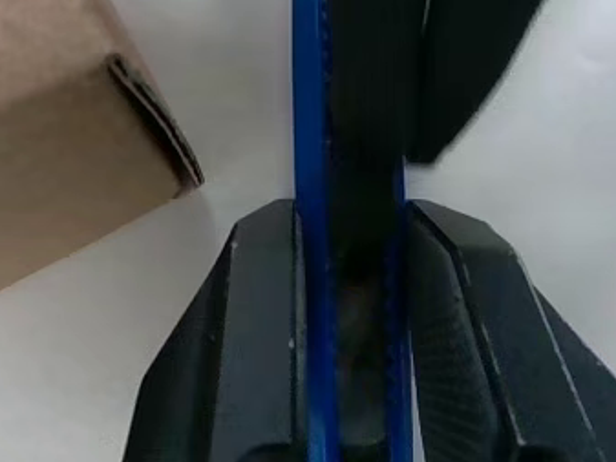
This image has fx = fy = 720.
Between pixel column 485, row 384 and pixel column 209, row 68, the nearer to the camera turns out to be pixel column 485, row 384.
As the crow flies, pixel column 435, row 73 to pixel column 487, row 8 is 0.9 cm.
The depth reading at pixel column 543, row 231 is 11.0 cm.
